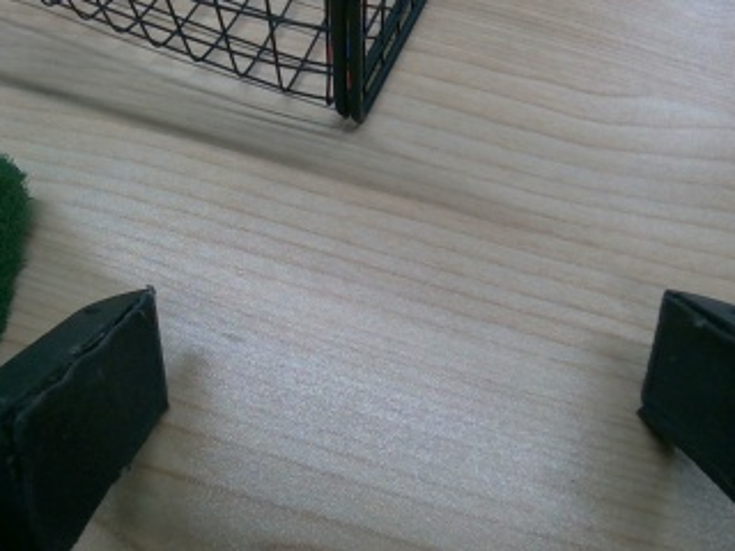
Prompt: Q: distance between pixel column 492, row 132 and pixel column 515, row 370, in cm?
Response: 6cm

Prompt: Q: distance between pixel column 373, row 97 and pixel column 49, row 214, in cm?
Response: 8cm

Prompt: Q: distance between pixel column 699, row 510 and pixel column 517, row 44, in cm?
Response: 12cm

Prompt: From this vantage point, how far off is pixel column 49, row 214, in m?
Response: 0.11m

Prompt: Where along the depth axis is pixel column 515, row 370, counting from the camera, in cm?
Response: 10cm

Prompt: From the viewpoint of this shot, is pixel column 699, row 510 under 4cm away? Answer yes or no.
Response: No

